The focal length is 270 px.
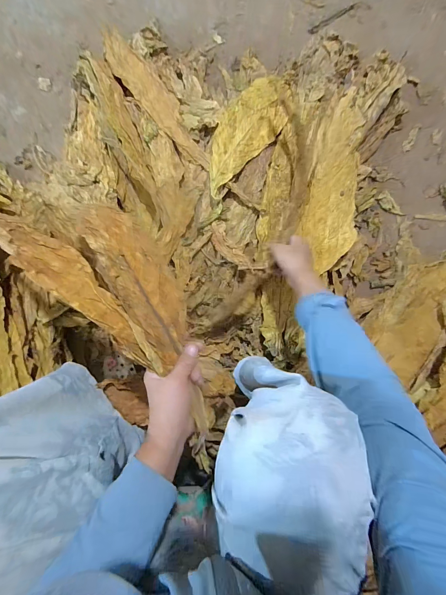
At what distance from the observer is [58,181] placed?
0.532 m

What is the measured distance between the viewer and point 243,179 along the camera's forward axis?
0.566m

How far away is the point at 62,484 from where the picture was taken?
27.2cm

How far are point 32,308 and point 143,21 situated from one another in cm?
67.3

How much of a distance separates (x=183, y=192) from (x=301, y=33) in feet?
1.600

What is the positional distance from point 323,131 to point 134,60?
1.377ft

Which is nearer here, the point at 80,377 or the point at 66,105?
the point at 80,377

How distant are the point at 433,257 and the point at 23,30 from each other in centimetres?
107.1

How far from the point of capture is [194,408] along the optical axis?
351 millimetres

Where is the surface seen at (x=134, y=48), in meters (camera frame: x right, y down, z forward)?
(-0.184, -0.516, 0.567)

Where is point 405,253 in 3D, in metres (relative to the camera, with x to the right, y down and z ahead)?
(0.426, -0.102, 0.638)

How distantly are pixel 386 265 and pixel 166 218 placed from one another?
0.528 meters

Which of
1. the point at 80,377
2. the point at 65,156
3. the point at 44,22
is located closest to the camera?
the point at 80,377

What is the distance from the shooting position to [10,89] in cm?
60.9

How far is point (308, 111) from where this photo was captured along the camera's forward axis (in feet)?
1.968

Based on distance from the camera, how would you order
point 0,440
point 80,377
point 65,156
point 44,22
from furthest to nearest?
1. point 44,22
2. point 65,156
3. point 80,377
4. point 0,440

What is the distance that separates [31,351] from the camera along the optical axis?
0.484m

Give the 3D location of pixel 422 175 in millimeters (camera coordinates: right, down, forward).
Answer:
(497, -304, 681)

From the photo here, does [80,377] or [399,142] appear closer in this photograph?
[80,377]

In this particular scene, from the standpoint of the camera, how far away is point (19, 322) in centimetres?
46.3

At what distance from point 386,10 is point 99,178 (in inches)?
30.87

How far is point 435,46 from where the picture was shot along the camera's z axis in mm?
650
